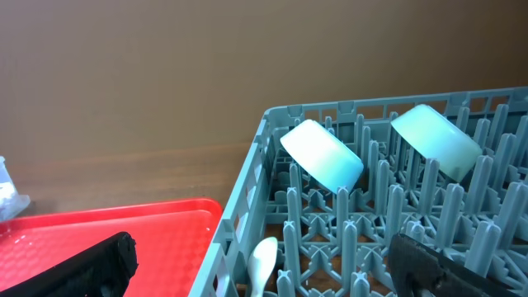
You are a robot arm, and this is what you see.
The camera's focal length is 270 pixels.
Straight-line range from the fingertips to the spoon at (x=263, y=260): 0.18 metres.
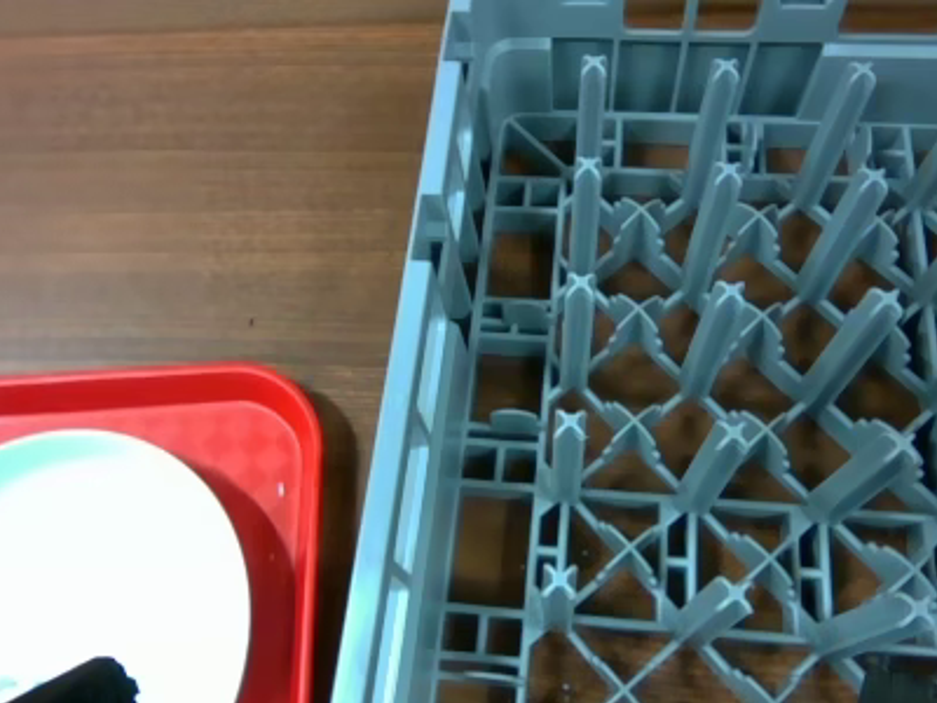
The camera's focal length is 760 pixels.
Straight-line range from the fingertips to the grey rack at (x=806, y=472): 0.27 metres.
